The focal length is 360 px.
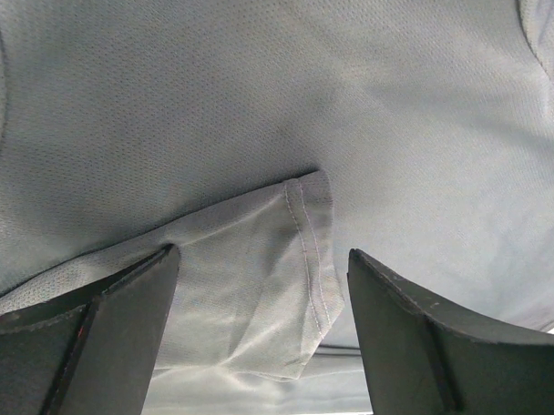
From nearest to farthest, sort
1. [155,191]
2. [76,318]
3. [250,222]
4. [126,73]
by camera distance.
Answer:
[76,318] < [126,73] < [155,191] < [250,222]

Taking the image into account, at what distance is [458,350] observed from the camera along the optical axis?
0.195 ft

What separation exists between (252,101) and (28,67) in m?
0.061

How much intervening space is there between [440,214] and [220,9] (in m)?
0.156

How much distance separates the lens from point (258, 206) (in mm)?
140

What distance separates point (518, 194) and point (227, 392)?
234 millimetres

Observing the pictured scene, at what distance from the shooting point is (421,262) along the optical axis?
0.224m

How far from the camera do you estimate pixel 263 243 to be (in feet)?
0.526

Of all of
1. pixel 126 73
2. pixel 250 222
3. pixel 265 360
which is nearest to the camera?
pixel 126 73

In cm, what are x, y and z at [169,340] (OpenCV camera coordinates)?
(-5.5, 6.8, 18.0)

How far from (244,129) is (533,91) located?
13.3cm

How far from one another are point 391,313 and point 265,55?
0.083m

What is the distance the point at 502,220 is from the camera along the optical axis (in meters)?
0.224

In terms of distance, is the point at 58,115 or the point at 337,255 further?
the point at 337,255

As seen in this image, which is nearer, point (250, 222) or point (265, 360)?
point (250, 222)

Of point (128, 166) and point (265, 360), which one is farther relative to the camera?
point (265, 360)

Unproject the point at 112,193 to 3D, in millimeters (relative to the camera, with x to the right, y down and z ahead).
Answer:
(-55, -5, 119)

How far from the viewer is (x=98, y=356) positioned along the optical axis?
8.5 cm

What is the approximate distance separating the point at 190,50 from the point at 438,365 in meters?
0.098

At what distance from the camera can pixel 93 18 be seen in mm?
88

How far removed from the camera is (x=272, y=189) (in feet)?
0.457

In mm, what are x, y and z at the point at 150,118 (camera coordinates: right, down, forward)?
(-38, -26, 106)

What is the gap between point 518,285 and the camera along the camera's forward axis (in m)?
0.309
